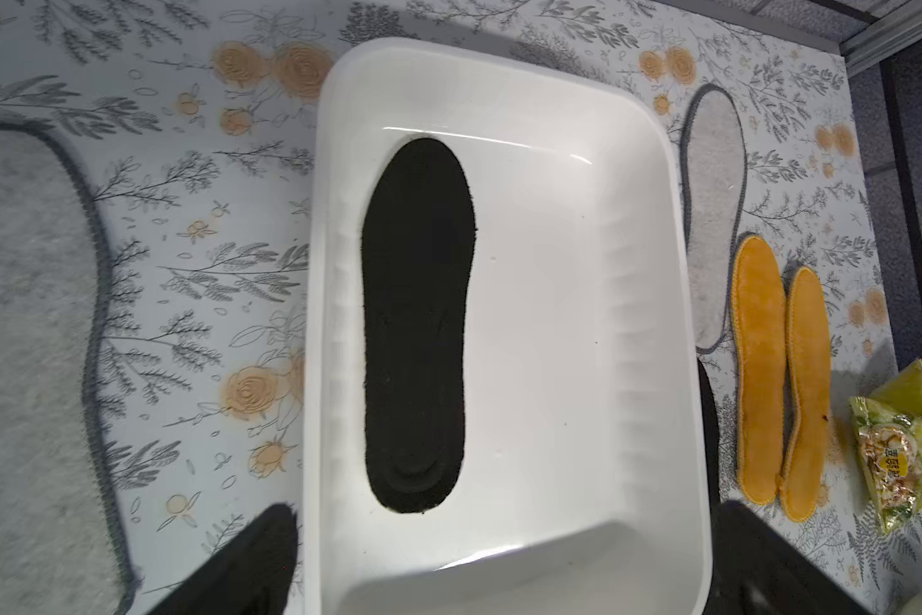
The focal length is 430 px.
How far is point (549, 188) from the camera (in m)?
0.35
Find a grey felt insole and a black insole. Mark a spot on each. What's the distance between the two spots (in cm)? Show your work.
Grey felt insole: pixel (711, 145), depth ≈ 43.2 cm
Black insole: pixel (418, 230), depth ≈ 29.3 cm
Difference across the image ≈ 28.4 cm
Depth difference = 43.2 − 29.3 = 13.9 cm
Distance = √(difference across the image² + depth difference²) = √(28.4² + 13.9²) = 31.6 cm
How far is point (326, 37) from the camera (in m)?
0.31
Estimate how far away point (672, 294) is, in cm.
31.0
